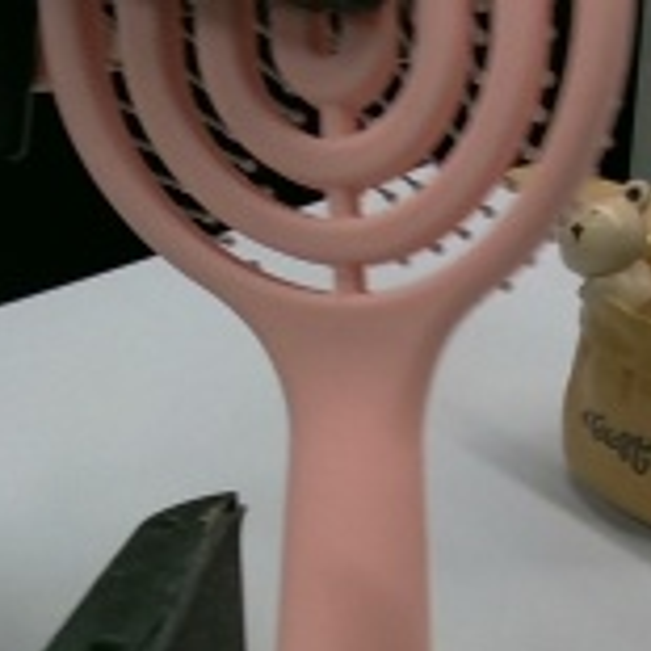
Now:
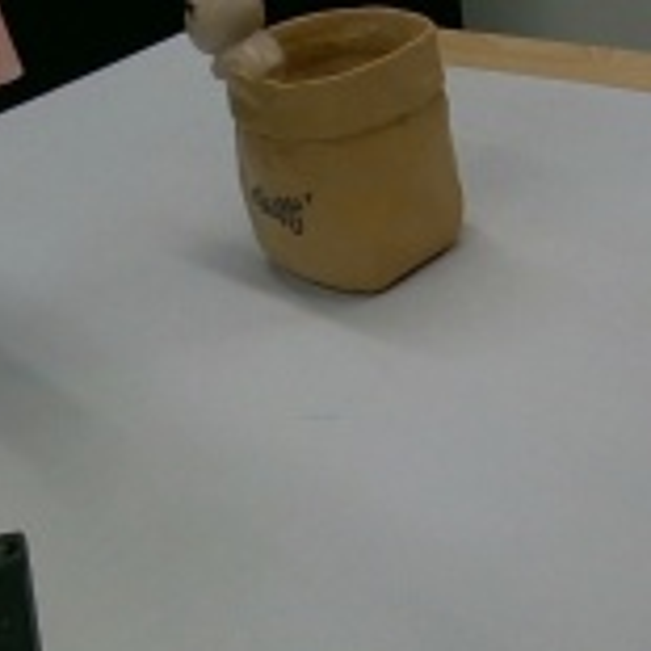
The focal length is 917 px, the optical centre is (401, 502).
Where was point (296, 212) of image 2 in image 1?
[644, 452]
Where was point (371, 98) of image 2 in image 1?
out of view
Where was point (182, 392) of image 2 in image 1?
[499, 632]
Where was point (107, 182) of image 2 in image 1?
hidden
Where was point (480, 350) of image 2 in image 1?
out of view
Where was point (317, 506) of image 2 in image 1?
out of view
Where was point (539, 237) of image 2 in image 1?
out of view
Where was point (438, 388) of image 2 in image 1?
out of view
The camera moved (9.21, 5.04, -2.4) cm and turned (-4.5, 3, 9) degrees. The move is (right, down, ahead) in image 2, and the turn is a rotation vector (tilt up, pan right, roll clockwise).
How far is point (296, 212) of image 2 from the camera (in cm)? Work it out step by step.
Match in image 1: (644, 452)
Lens distortion: small
With the camera's turn undone = (644, 452) rotated by (4.5, -3, -9) degrees = (579, 347)
Parallax in x = 579 - 296 = 283 px
Pixels from centre = 579 - 401 = 178 px
Depth = (focal length * move right - pixels from centre * move ahead) / parallax = (917 * 9.21 - 178 * (-2.4)) / 283 = (8445.57 - (-427.2)) / 283 = 8872.77 / 283 = 31.4 cm
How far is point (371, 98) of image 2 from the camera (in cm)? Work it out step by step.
Match in image 1: out of view, so can't triangulate
Depth by eye ~ 28.7 cm
